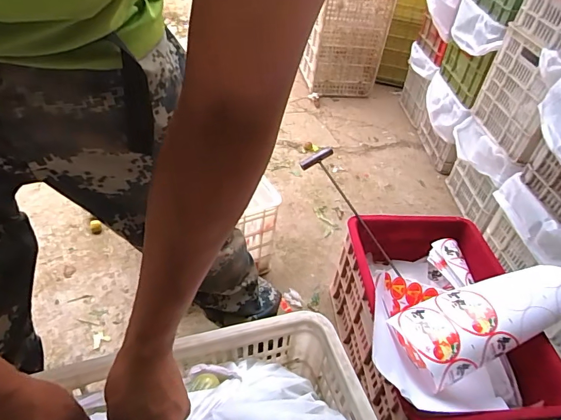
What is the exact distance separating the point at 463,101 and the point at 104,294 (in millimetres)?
1428

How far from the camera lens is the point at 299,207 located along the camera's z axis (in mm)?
1507

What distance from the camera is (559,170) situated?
107.0 cm

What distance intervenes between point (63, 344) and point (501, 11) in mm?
1650

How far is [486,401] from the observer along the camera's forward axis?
2.820 ft

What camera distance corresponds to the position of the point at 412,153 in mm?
1913

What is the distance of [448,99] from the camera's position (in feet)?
5.433

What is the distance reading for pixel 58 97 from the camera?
46.7 centimetres

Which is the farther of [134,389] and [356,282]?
[356,282]

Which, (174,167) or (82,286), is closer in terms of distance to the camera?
(174,167)

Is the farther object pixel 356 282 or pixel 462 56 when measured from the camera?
pixel 462 56

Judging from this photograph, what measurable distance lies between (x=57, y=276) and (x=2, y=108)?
84.8cm

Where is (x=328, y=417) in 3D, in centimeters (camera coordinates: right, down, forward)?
(5.9, 25.6, 50.5)

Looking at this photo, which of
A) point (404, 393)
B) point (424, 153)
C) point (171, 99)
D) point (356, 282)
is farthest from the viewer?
point (424, 153)

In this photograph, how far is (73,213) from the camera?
1366 millimetres

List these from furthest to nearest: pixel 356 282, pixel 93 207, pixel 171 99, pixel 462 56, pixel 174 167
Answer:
1. pixel 462 56
2. pixel 356 282
3. pixel 93 207
4. pixel 171 99
5. pixel 174 167

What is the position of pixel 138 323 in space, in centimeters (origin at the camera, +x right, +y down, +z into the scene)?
(-13.1, 10.5, 38.7)

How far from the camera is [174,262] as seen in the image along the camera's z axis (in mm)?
360

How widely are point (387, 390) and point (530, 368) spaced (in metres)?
0.320

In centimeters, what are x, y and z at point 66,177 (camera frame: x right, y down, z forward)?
(-27.6, -4.2, 54.5)

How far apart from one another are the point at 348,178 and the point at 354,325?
788 mm

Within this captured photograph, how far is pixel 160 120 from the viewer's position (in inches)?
20.78

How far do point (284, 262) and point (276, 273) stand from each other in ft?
0.153
